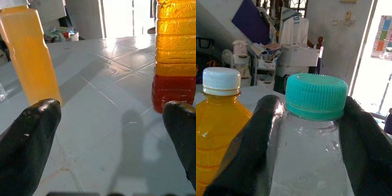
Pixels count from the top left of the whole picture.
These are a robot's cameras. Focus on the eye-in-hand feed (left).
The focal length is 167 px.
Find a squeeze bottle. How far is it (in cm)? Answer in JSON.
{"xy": [26, 53], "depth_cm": 21.6}
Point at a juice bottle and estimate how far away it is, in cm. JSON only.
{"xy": [181, 53], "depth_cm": 19.8}
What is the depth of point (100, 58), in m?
0.500
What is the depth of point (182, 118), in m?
0.080
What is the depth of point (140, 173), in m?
0.167
